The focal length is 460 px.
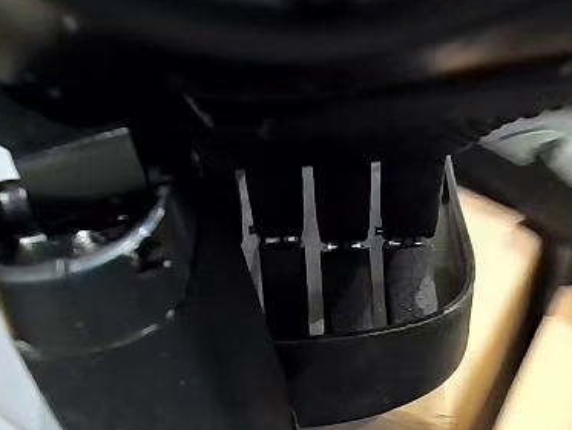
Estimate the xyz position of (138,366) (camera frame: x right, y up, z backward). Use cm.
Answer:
(-2.0, -2.0, -5.9)

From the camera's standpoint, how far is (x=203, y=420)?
0.213 feet

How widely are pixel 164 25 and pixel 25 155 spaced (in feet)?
0.078

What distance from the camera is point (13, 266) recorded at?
0.054 meters

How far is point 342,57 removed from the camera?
0.051 m

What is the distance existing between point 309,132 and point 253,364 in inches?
1.37

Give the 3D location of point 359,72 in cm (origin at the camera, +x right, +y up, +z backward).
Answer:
(0.8, 1.5, -5.2)

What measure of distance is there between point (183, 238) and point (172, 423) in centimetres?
2.8

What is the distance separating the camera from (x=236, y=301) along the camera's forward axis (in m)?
0.066

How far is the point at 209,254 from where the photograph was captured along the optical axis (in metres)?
0.062

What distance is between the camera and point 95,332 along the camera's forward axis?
56 millimetres

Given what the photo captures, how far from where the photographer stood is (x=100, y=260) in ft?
0.176

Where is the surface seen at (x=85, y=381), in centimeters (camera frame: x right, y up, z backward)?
(-2.7, -2.2, -5.9)

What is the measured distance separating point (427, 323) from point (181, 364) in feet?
0.174

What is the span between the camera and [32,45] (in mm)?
50

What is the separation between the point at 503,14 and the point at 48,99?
5.0 centimetres

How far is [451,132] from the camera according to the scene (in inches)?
2.60

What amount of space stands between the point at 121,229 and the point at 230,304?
0.018 meters
